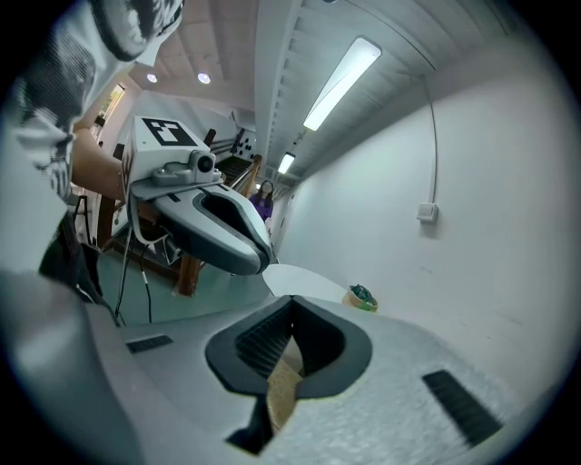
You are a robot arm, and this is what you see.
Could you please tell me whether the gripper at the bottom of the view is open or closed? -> Its jaws look closed or nearly closed around a tan object.
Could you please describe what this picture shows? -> A wide-angle view from a gripper in a white-walled room shows its dark jaws in front, a second hand-held gripper device on the left, and a person in purple in the background.
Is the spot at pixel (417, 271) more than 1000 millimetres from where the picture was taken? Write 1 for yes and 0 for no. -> 0
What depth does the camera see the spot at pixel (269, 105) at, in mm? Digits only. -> 1430
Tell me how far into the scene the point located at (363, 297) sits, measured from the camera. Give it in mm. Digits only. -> 602
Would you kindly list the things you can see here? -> Gripper jaws, tan object, hand-held device with a square marker, people, ceiling lights, cables, wall box, white wall, green-topped item
